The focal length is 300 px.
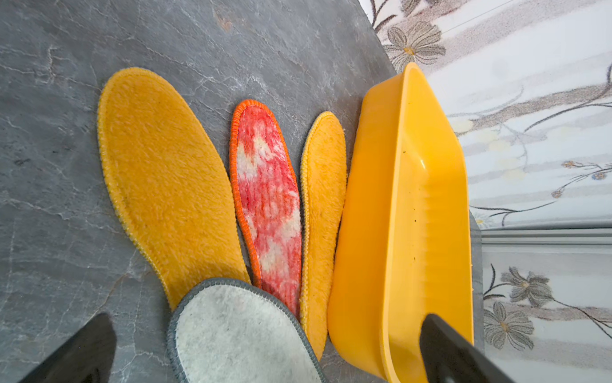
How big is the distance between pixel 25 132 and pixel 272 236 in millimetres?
173

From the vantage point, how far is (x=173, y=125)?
0.188 m

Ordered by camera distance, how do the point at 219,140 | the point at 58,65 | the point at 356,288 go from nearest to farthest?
the point at 58,65 < the point at 219,140 < the point at 356,288

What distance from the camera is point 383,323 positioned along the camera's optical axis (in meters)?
0.255

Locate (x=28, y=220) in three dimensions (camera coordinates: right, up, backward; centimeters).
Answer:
(-13.5, -1.4, -13.1)

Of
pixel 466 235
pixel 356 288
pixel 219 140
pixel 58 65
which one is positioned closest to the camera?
pixel 58 65

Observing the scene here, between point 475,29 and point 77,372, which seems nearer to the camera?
point 77,372

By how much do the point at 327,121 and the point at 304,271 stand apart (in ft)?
0.510

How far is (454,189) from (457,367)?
482 millimetres

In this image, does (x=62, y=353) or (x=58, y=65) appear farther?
(x=58, y=65)

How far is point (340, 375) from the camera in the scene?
320 mm

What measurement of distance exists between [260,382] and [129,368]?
0.286 feet

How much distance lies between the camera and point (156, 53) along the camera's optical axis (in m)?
0.188

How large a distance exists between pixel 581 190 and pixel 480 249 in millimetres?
253

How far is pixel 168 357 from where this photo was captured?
0.181 metres

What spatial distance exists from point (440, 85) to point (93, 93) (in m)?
0.588

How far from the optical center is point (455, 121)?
64.5 cm

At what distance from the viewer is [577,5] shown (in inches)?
17.58

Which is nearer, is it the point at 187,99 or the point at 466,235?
the point at 187,99

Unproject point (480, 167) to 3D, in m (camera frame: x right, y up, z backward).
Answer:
(0.395, 0.056, -0.739)

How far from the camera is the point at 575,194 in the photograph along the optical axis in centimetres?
74.3

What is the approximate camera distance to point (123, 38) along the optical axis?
171 mm

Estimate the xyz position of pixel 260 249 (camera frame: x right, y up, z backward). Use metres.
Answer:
(-0.037, -0.042, -0.237)
